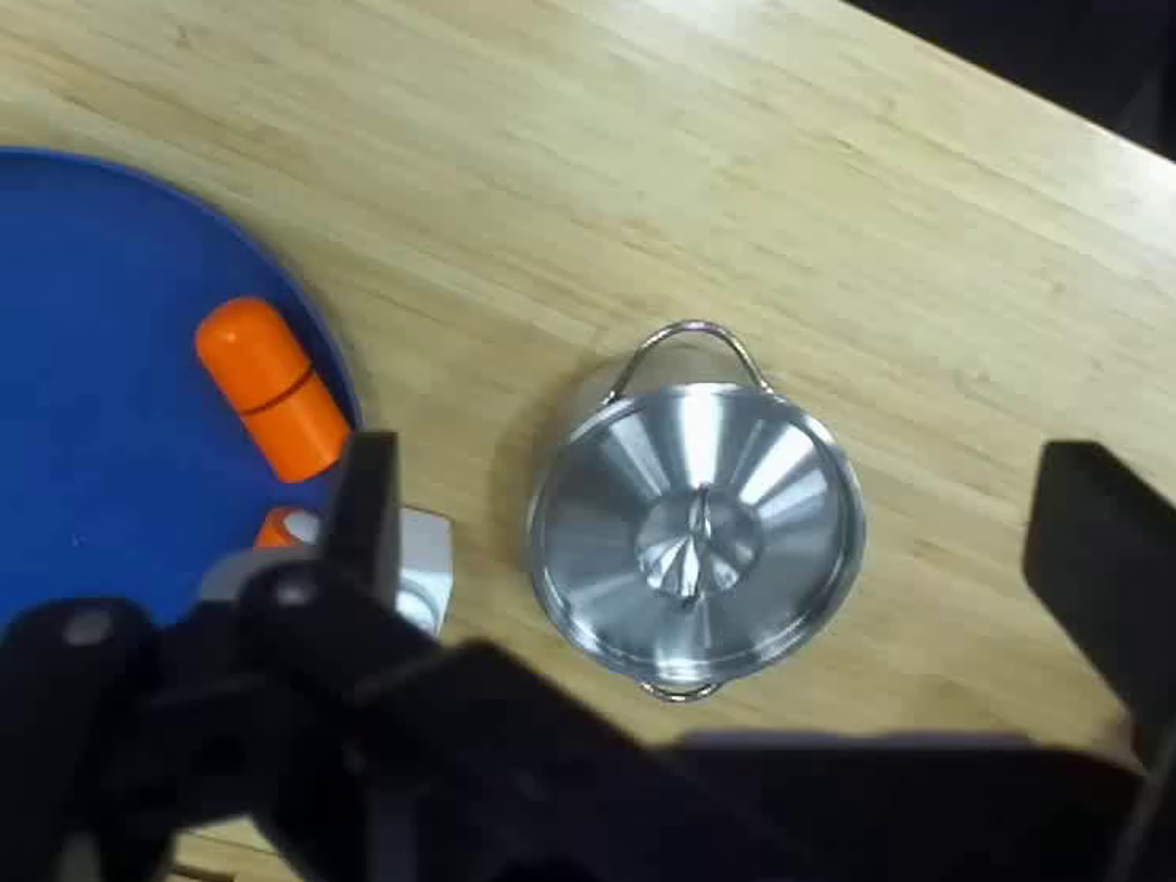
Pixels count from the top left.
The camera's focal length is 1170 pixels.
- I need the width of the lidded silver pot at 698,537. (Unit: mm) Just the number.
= 120
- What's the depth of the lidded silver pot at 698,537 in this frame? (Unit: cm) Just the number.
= 41.5
